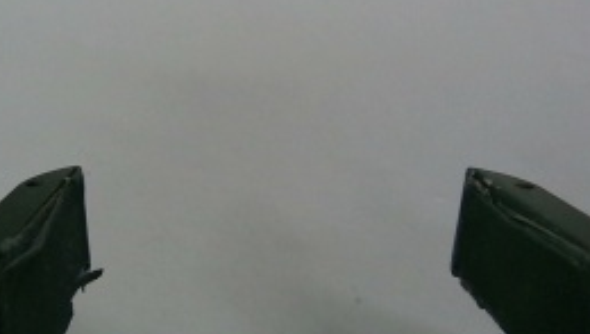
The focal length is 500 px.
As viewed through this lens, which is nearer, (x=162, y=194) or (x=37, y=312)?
(x=37, y=312)

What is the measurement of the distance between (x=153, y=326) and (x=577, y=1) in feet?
0.70

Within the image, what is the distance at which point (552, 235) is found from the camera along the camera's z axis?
7.7 centimetres

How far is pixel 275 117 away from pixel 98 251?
0.243 ft

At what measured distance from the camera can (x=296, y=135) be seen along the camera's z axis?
17.0 cm

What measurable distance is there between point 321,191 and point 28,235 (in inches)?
4.02

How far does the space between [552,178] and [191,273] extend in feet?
0.40

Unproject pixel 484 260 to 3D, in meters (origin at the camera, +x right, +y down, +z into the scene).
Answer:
(0.032, 0.016, 0.090)

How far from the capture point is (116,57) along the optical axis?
0.18 meters

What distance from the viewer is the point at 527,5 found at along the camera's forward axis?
220 millimetres

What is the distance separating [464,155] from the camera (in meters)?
0.17

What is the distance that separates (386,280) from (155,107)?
0.312 ft

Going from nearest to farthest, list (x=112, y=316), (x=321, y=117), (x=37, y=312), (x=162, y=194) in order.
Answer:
(x=37, y=312) → (x=112, y=316) → (x=162, y=194) → (x=321, y=117)

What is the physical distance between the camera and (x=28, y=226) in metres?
0.07

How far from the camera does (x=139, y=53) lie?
0.18 m

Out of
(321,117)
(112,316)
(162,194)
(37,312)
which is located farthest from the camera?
(321,117)

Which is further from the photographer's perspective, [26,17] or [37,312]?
[26,17]

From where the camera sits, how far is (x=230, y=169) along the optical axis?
0.16 m

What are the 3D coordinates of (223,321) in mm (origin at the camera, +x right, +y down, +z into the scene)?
(-20, 42, 133)

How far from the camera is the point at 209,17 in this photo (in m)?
0.20

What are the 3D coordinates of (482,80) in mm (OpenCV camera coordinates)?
(68, -32, 193)

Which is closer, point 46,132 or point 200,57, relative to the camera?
point 46,132

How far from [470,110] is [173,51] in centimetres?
11.1
